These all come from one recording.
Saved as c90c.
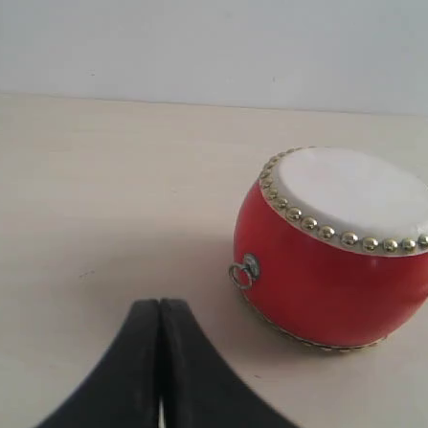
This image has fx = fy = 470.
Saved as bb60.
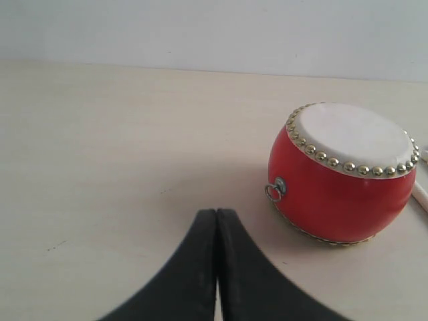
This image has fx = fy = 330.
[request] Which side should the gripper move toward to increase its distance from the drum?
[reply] left
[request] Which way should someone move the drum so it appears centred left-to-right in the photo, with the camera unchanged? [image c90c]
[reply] left
